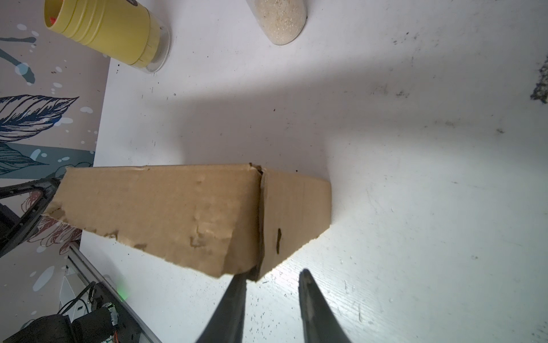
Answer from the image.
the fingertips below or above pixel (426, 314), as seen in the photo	above
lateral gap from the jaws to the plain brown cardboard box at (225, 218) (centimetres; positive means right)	-2
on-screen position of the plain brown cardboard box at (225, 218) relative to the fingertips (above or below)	above
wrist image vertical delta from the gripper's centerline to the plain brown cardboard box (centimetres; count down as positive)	-3
